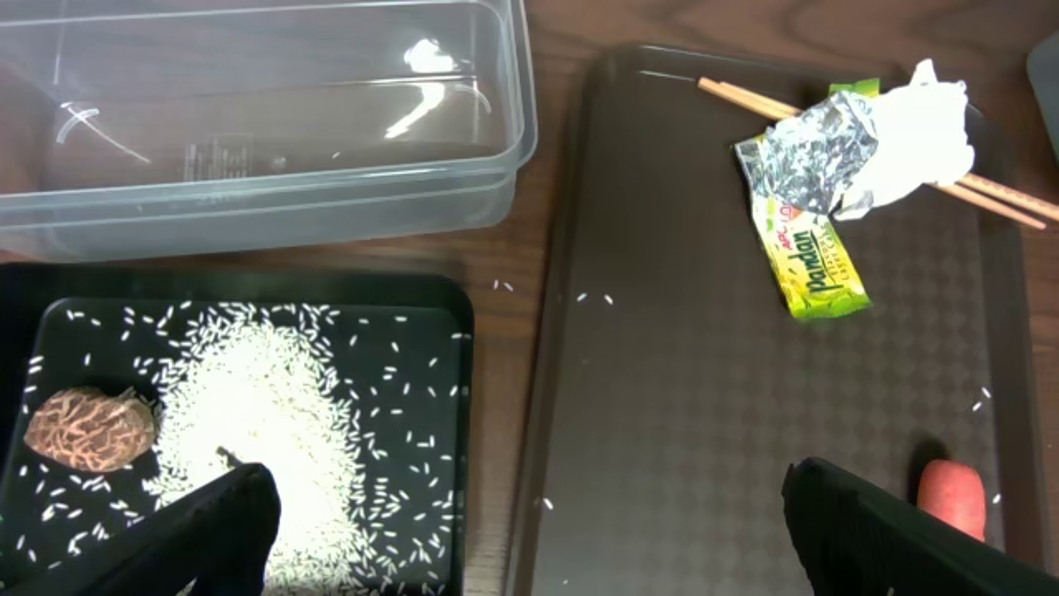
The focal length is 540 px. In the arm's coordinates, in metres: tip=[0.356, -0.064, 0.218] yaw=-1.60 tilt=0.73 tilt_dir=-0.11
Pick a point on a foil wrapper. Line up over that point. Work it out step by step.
Foil wrapper: at (803, 159)
Where the gripper would land: (503, 461)
Gap right in the image ≈ 0.181 m
Gap up in the image ≈ 0.180 m
Image right, in the arm's axes = (cos(yaw), sin(yaw)) = (cos(-1.60), sin(-1.60)) = (-0.029, -1.000)
Image up, in the arm's axes = (-sin(yaw), cos(yaw)) = (1.000, -0.029)
Move = gap right × image right + gap up × image up = 0.181 × (-0.029, -1.000) + 0.180 × (1.000, -0.029) = (0.175, -0.186) m
New position = tip + move = (0.356, -0.064) + (0.175, -0.186) = (0.531, -0.250) m
Distance to move = √(0.175² + (-0.186)²) = 0.255 m
Already lined up (within 0.02 m)? 0.255 ≥ 0.02, so no
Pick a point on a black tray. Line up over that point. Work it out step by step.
Black tray: at (697, 389)
Where the gripper would land: (503, 461)
Gap right in the image ≈ 0.116 m
Gap up in the image ≈ 0.042 m
Image right, in the arm's axes = (cos(yaw), sin(yaw)) = (cos(-1.60), sin(-1.60)) = (-0.029, -1.000)
Image up, in the arm's axes = (-sin(yaw), cos(yaw)) = (1.000, -0.029)
Move = gap right × image right + gap up × image up = 0.116 × (-0.029, -1.000) + 0.042 × (1.000, -0.029) = (0.039, -0.117) m
New position = tip + move = (0.356, -0.064) + (0.039, -0.117) = (0.395, -0.181) m
Distance to move = √(0.039² + (-0.117)²) = 0.123 m
Already lined up (within 0.02 m)? 0.123 ≥ 0.02, so no
